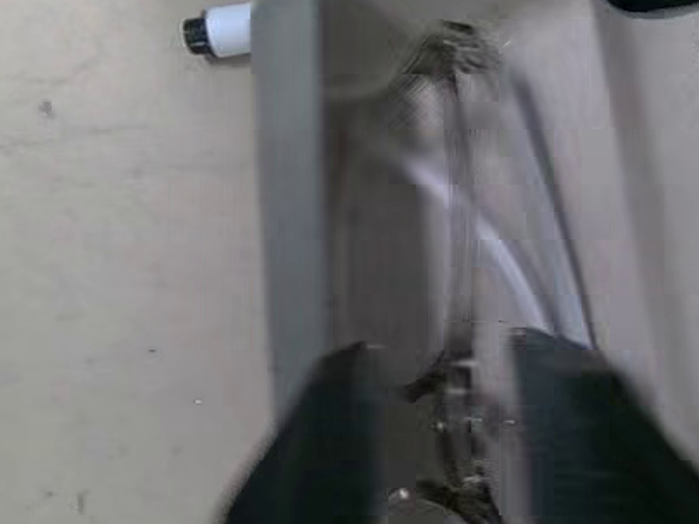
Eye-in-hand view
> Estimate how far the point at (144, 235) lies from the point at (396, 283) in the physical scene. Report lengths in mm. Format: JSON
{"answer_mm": 49}
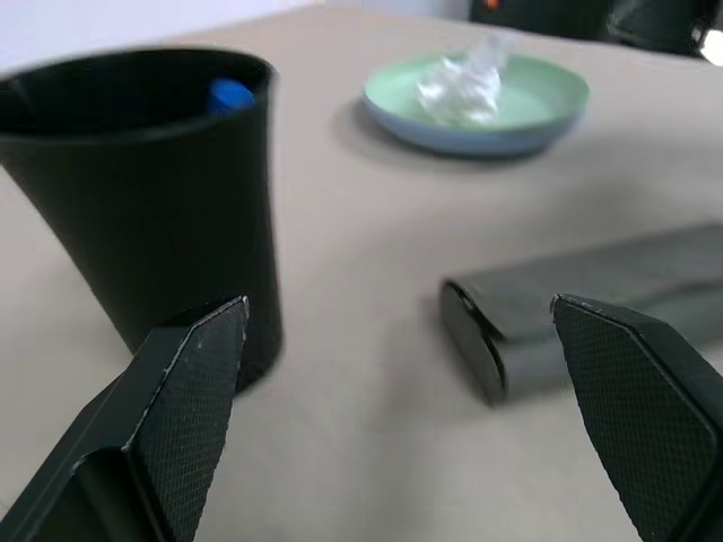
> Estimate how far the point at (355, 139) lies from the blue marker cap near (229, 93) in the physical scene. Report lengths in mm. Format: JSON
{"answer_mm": 222}
